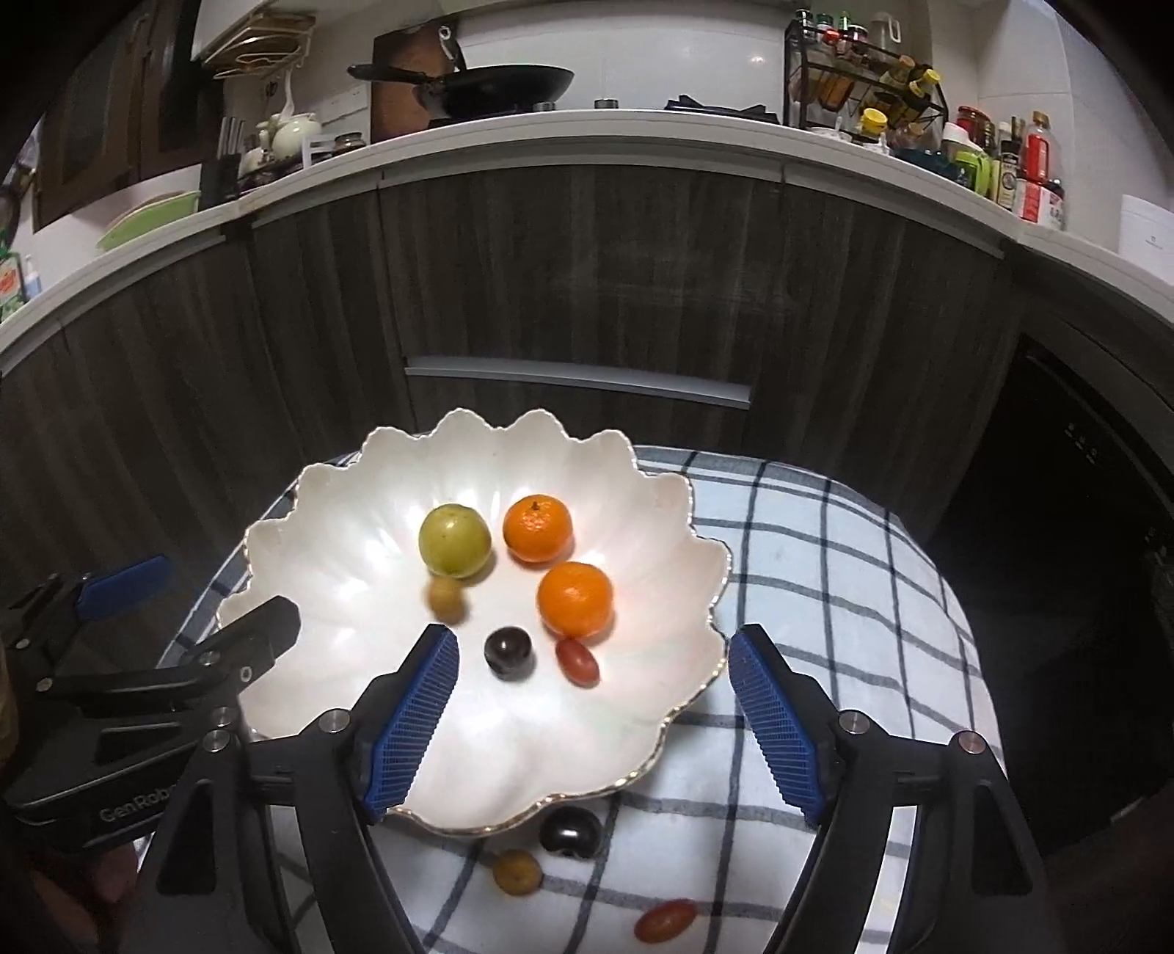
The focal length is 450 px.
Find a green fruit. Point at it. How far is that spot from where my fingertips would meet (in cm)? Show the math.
Where the fingertips would meet: at (596, 630), depth ≈ 12.9 cm
Green fruit: at (454, 534), depth ≈ 26.8 cm
Ahead = object depth − fingertip depth = 26.8 − 12.9 = 13.9 cm
Right of the fingertips ≈ -8.5 cm
Down from the fingertips ≈ -1.9 cm
Total distance = √(ahead² + right² + down²) = √(13.9² + (-8.5)² + (-1.9)²) = 16.4 cm
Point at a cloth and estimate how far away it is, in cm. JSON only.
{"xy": [829, 571], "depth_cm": 29.8}
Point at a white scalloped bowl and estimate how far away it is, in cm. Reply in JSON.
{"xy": [511, 750], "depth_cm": 20.3}
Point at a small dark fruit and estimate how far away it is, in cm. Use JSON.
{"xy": [507, 647], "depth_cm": 22.7}
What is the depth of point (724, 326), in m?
0.581
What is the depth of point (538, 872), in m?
0.151
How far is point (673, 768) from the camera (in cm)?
20.3
